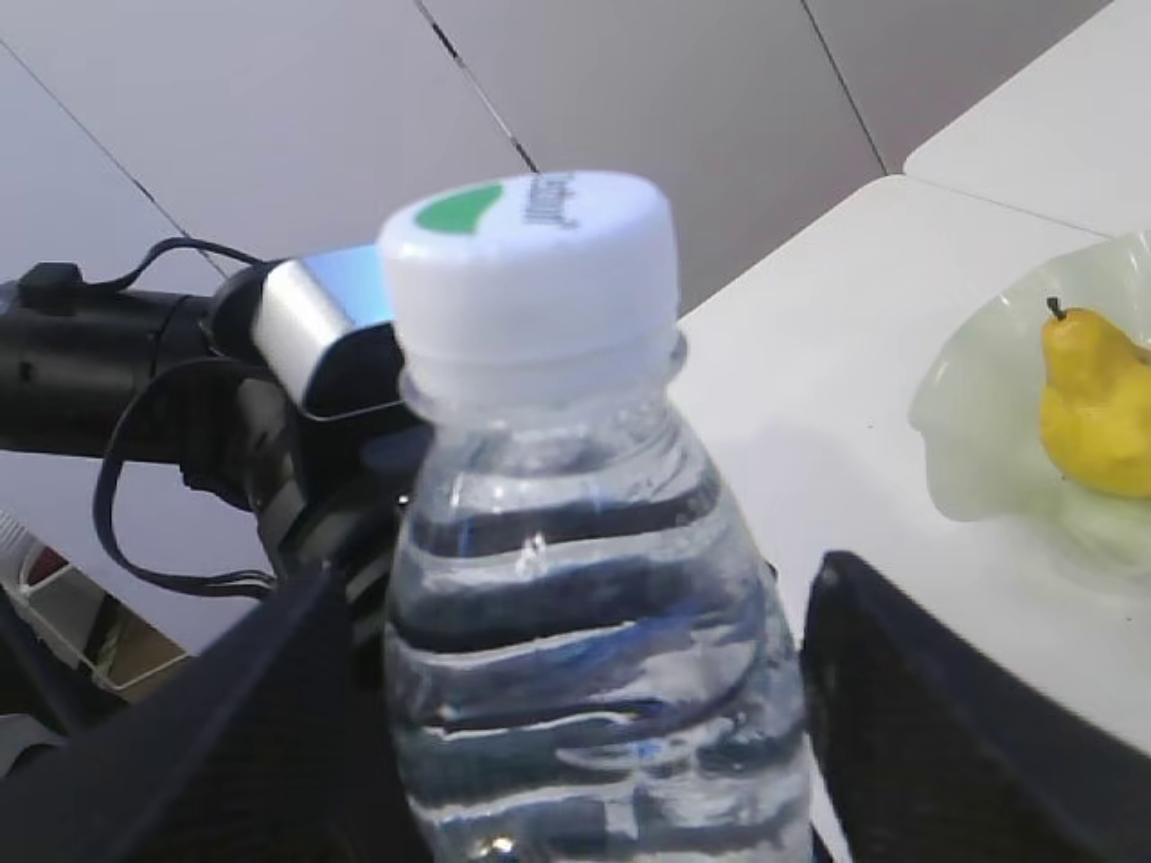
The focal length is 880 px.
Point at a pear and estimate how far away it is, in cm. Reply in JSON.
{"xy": [1096, 405], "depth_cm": 40.3}
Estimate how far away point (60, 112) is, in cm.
98.0
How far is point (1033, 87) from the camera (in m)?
0.773
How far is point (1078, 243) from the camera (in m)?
0.582
